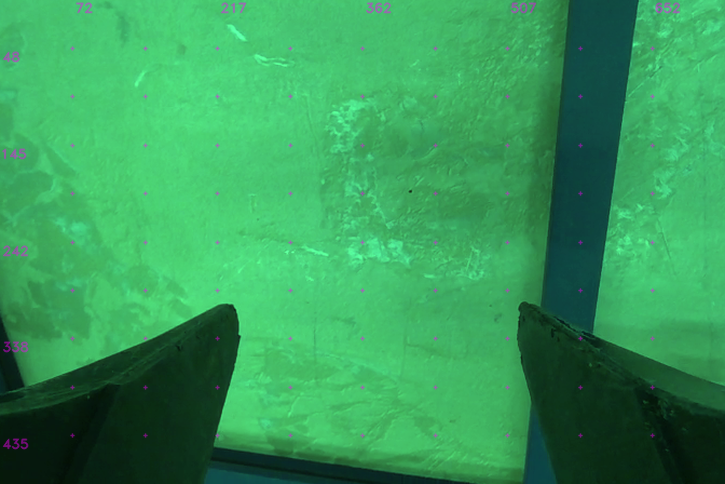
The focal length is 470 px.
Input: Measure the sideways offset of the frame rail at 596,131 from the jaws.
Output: Best guess: 8.1 cm right.
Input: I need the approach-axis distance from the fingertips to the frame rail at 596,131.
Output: 6.2 cm ahead.
